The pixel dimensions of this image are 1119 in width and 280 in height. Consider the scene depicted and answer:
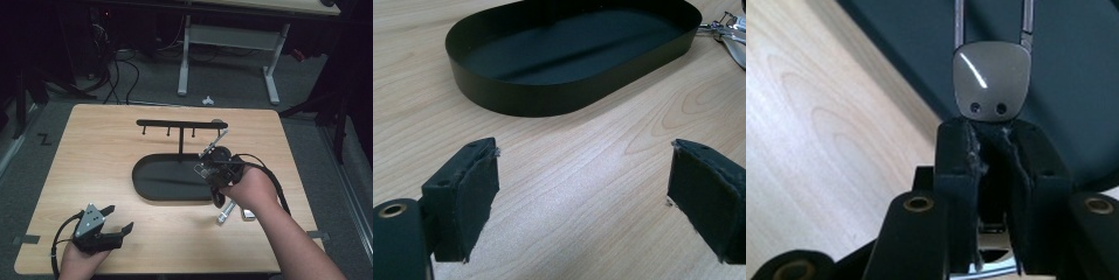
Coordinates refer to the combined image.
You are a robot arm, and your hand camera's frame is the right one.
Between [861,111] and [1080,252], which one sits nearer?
[1080,252]

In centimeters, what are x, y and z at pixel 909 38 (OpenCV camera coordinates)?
(-1.5, -6.6, 23.5)

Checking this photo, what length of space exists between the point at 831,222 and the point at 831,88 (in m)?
0.086

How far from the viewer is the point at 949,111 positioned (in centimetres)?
23.4

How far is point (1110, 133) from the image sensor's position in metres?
0.232

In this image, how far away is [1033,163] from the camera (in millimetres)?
81

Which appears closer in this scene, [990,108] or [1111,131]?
[990,108]

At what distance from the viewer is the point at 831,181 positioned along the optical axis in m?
0.235

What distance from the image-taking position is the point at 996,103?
0.111 m

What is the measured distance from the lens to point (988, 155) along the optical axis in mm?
100

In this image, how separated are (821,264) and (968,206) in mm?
32

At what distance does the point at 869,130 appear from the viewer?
0.235 meters

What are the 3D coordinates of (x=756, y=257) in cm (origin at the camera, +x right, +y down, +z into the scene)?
(-11.0, 7.4, 23.4)

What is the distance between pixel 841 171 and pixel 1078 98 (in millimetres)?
162

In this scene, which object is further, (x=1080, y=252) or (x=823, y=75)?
(x=823, y=75)

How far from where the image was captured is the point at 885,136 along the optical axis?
235 millimetres
